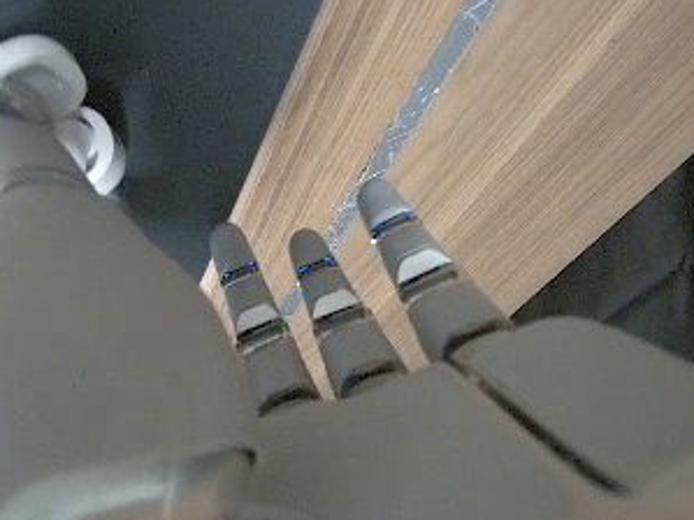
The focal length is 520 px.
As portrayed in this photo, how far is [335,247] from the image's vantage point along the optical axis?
37.7 centimetres

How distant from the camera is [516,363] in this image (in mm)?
82

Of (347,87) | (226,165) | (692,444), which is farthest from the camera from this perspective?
(347,87)

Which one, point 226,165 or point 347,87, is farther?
point 347,87

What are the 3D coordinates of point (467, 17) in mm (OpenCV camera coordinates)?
(53, -109, 286)

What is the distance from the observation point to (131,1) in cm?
12.9

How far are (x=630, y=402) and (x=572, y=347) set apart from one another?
10 mm

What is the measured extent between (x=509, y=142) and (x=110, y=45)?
29.0 centimetres

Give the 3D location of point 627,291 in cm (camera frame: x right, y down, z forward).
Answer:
(21.8, 2.5, 51.8)

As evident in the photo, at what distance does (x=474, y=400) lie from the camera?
7.5 cm

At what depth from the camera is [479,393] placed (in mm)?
77

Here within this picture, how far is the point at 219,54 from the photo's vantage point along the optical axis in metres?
0.153

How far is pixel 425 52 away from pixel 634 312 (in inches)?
12.59

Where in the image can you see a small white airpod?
(84, 142)

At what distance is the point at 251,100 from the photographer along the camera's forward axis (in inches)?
6.68

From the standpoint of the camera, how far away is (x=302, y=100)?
0.895ft

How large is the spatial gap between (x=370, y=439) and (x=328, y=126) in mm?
242

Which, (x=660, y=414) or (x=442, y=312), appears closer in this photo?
(x=660, y=414)
